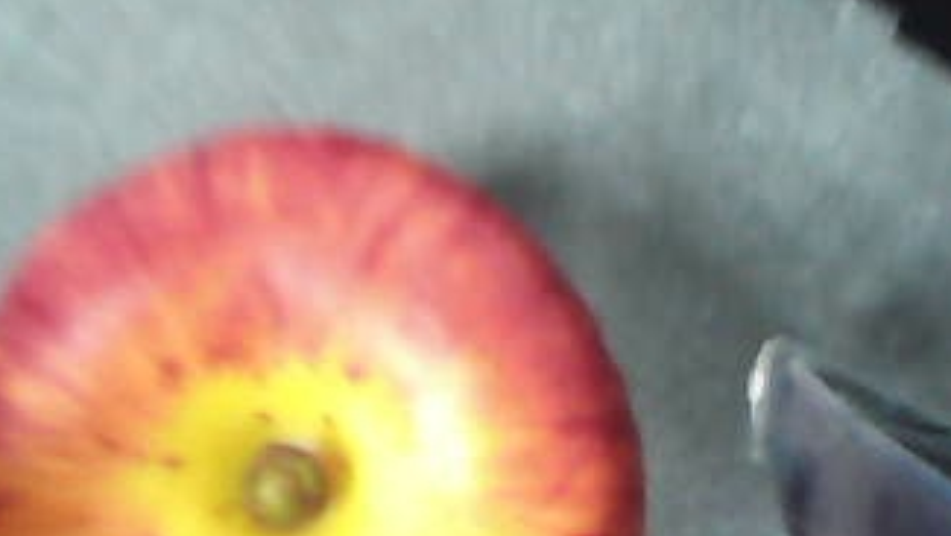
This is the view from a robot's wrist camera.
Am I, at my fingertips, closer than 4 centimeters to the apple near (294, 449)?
Yes.
